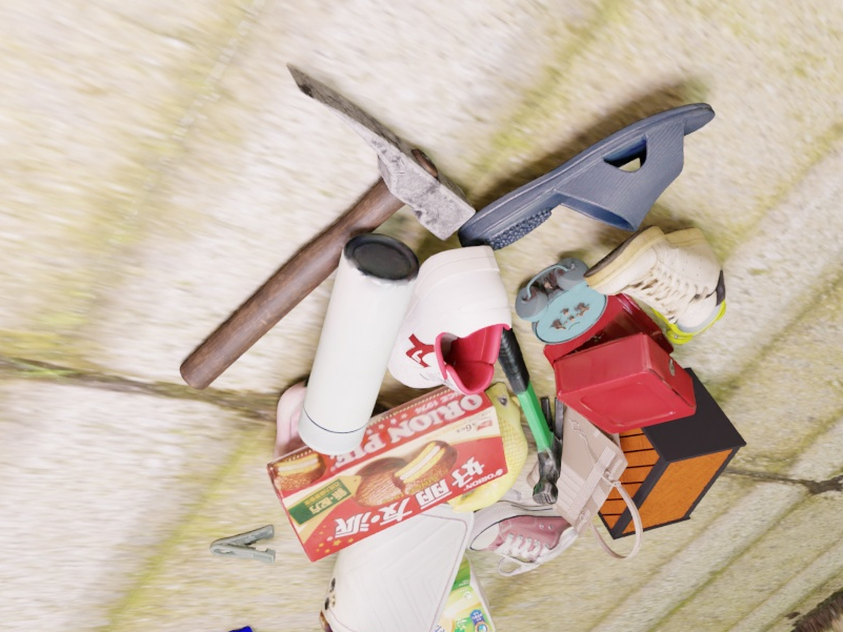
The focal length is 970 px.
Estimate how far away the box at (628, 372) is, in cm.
115.2
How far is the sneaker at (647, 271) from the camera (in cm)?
100.0
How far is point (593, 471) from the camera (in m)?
1.233
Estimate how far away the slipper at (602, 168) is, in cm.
88.8
